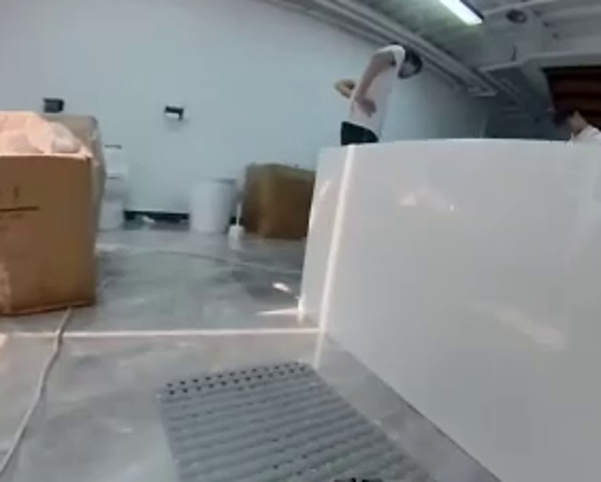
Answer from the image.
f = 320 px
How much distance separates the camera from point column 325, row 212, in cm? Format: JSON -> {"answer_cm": 102.4}
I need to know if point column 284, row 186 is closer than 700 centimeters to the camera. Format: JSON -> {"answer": true}
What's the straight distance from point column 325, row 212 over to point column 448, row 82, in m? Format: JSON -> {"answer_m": 4.477}
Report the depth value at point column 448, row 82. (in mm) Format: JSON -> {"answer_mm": 4327}
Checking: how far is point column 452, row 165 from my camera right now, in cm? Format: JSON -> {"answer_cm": 58.7}
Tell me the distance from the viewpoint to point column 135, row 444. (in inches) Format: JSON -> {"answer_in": 17.1}
